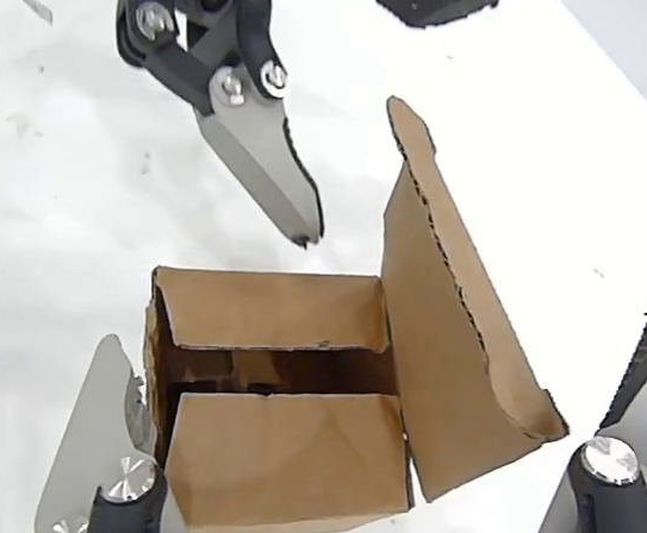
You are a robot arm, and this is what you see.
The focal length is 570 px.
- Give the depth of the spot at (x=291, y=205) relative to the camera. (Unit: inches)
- 6.9 in
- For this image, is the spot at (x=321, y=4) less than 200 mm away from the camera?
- No
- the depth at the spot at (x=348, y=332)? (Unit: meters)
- 0.190 m
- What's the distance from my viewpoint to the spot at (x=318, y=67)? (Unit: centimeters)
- 36.9 cm
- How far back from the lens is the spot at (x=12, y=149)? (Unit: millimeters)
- 304 mm
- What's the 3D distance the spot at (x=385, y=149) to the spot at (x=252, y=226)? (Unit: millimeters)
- 96 mm
